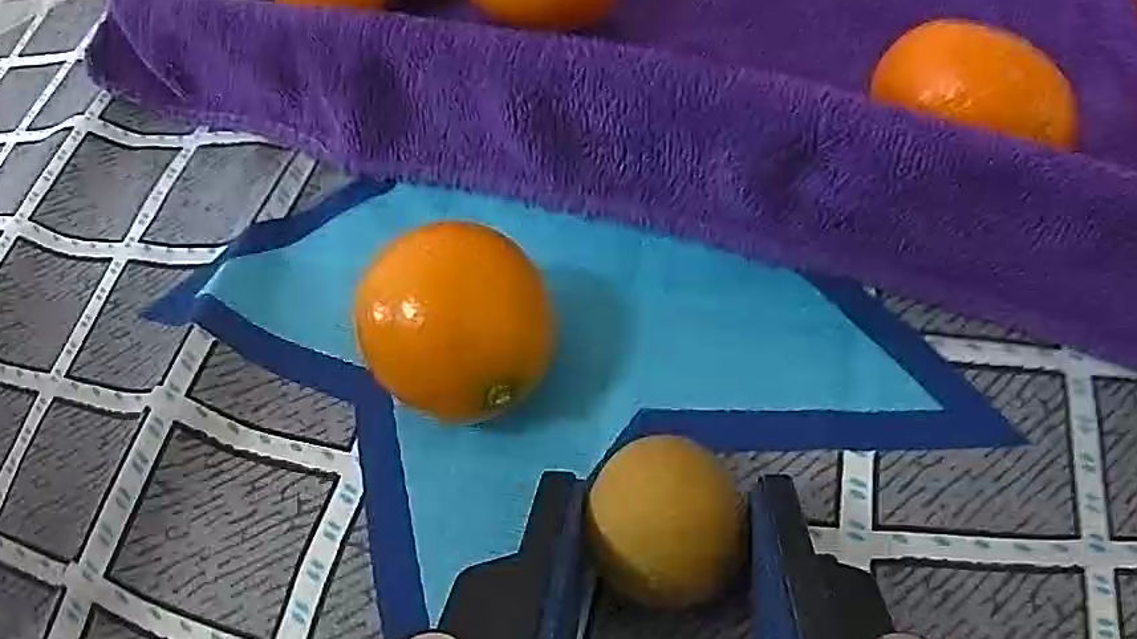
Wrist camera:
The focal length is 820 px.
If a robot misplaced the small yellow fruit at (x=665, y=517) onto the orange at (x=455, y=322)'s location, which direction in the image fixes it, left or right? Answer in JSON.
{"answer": "right"}
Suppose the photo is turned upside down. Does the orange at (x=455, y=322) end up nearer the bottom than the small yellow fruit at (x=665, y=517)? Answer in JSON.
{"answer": "yes"}
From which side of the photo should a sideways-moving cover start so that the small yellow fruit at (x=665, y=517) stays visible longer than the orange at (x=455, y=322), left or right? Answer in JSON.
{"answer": "left"}
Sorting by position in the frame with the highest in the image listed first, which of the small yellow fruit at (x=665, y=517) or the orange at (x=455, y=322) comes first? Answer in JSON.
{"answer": "the orange"}
